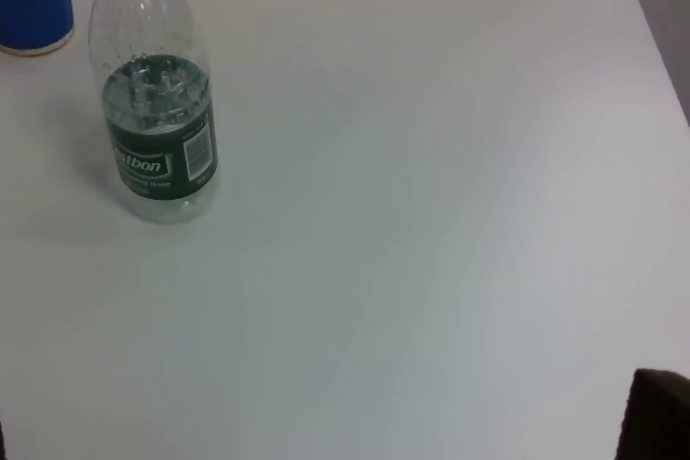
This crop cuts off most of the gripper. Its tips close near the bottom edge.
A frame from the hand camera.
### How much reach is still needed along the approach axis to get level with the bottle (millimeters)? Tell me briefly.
280 mm more.

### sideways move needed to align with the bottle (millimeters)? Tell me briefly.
Maybe 74 mm left.

